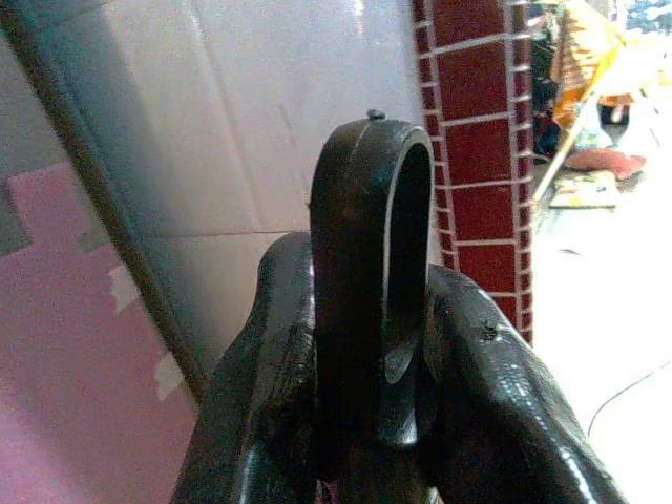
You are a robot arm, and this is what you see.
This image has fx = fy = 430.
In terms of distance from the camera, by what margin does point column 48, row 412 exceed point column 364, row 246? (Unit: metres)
0.265 meters

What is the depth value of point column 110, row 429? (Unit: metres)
0.371 meters

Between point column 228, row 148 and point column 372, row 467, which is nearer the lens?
point column 372, row 467

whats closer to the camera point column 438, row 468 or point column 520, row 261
point column 438, row 468

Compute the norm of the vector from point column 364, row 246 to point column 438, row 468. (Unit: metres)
0.036 meters

